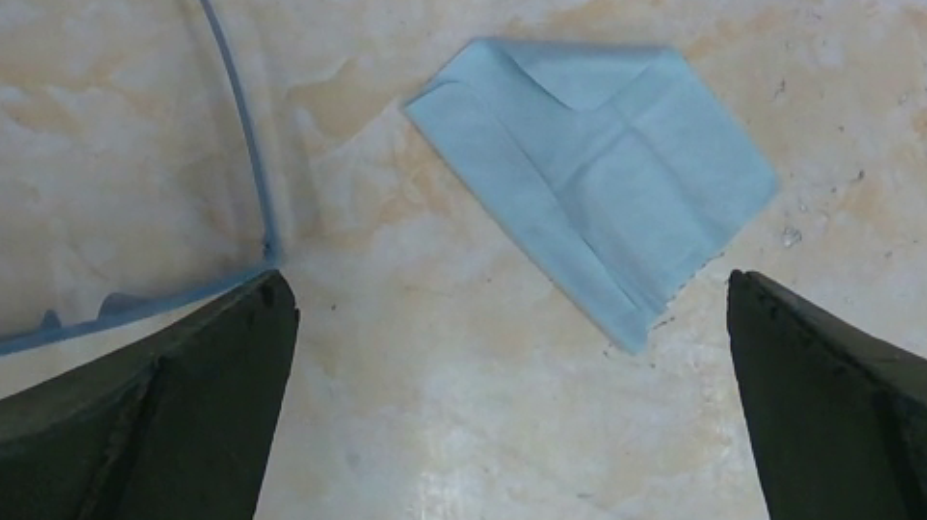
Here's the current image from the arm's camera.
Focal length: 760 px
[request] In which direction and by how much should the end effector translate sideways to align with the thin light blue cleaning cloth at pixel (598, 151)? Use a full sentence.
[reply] The side-to-side move that centers the gripper on the thin light blue cleaning cloth at pixel (598, 151) is 3.6cm right.
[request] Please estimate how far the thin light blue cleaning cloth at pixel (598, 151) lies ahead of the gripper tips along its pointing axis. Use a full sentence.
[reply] Measured along the approach axis, the fingertips are short of the thin light blue cleaning cloth at pixel (598, 151) by 13.8cm.
